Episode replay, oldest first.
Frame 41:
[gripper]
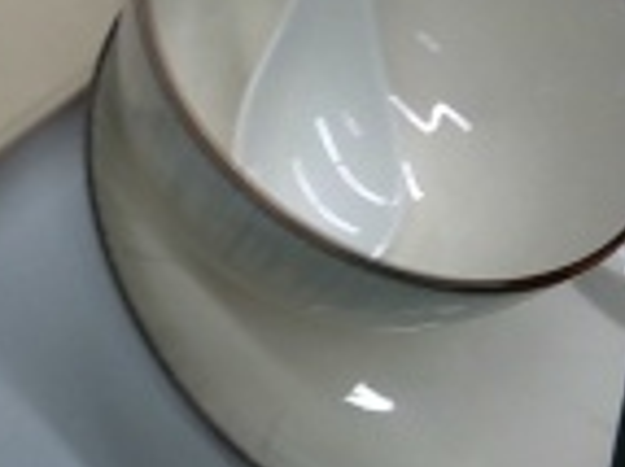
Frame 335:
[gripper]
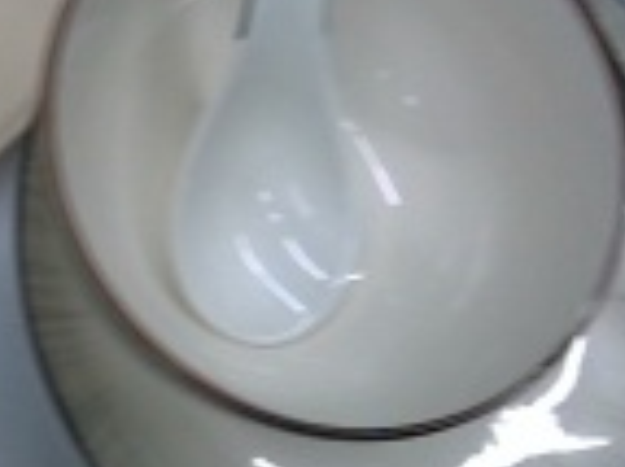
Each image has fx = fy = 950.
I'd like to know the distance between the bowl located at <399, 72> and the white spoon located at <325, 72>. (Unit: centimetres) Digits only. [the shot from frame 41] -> 3.5
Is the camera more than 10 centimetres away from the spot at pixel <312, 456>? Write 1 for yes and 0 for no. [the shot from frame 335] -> 1
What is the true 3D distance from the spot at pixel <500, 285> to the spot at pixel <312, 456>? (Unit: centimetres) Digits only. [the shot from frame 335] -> 5.9
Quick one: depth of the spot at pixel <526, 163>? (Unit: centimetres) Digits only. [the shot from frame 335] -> 22.1
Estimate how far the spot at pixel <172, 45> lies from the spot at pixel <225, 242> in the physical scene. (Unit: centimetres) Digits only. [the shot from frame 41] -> 4.9
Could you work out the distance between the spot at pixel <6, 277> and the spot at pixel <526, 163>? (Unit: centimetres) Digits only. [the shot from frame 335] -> 12.2
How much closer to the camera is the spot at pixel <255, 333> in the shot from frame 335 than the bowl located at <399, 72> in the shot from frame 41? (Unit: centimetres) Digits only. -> 4.3
